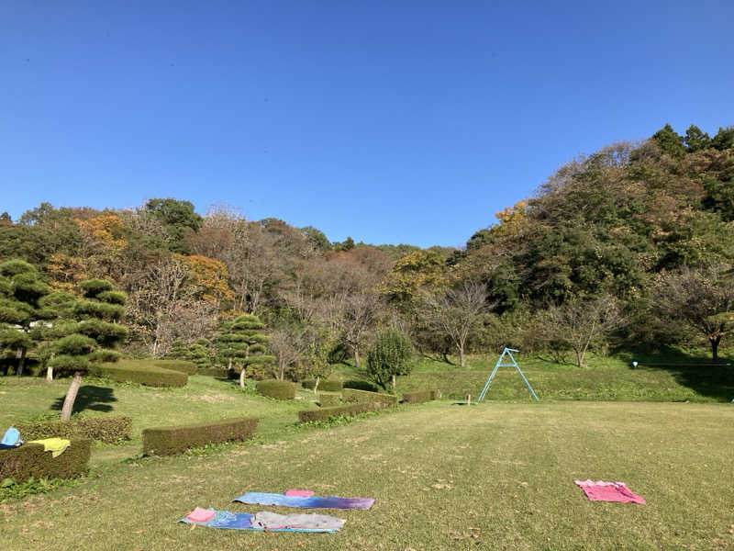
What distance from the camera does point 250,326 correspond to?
74.5 feet

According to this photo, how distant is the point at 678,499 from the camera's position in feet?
17.5

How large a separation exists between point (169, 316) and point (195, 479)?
29.1 meters

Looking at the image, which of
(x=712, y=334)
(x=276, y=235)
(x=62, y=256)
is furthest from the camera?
(x=276, y=235)

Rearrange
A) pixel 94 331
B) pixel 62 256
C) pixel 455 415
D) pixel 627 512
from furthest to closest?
pixel 62 256 > pixel 455 415 > pixel 94 331 > pixel 627 512

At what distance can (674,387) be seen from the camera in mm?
21438

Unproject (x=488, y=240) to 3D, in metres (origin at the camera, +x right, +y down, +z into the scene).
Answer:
(13.50, -3.92, 45.44)

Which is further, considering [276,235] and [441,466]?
[276,235]

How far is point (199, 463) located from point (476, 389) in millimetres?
20154

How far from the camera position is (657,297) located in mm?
28859

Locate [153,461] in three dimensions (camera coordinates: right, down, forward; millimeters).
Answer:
(-4285, 3732, 8219)

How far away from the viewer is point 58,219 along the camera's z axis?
131 feet

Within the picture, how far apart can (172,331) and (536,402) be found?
1033 inches

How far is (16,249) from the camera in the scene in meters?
31.9

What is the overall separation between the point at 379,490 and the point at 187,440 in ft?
16.7

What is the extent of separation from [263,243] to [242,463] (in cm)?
3711

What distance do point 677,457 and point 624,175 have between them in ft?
125

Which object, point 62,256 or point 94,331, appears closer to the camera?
point 94,331

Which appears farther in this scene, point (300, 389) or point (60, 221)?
point (60, 221)

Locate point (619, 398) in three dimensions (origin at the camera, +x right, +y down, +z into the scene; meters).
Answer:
(13.23, 6.41, 21.42)

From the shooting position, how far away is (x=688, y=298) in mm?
25109

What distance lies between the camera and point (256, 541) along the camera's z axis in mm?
4273

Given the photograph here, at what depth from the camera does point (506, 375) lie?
26.7 m
